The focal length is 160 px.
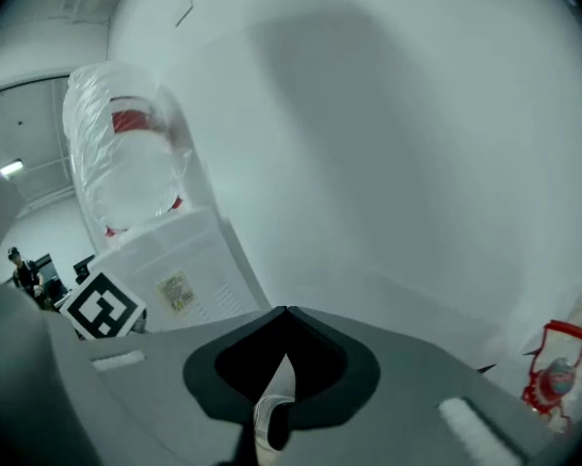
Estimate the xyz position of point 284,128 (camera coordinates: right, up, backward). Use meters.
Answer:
(-0.011, 0.170, -0.234)

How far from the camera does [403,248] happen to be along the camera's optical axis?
230 mm

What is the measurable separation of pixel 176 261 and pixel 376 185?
0.370 meters

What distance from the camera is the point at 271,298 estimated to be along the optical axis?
439 mm

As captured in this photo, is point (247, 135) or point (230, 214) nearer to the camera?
point (247, 135)

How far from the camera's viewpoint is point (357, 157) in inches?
8.16

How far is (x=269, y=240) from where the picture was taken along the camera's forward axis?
34.9 cm

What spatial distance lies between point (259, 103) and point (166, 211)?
0.312 metres

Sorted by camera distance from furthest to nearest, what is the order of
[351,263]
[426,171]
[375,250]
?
1. [351,263]
2. [375,250]
3. [426,171]

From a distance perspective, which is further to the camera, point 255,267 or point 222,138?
point 255,267

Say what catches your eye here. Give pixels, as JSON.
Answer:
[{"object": "thin white strip", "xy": [270, 394]}]

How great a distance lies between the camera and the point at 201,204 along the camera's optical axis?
0.379 meters

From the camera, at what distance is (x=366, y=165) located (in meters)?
0.207

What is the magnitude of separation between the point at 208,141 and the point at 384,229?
0.398m

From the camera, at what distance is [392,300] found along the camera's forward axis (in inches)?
10.80

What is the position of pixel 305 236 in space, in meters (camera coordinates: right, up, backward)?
(0.027, -0.006, -0.303)

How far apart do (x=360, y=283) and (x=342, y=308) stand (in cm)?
9.1

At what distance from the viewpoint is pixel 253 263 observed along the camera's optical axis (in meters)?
0.407
